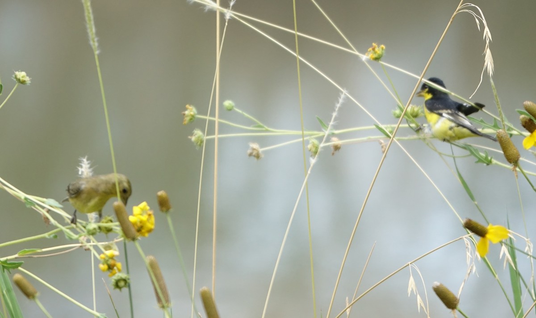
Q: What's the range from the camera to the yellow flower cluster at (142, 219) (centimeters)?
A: 73.5cm
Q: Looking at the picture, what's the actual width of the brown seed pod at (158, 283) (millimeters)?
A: 14mm
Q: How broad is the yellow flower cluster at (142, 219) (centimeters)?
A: 2.8cm
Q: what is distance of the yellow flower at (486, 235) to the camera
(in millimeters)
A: 757mm
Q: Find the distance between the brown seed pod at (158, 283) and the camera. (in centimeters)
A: 69.5cm
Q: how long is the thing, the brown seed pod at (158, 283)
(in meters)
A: 0.058m
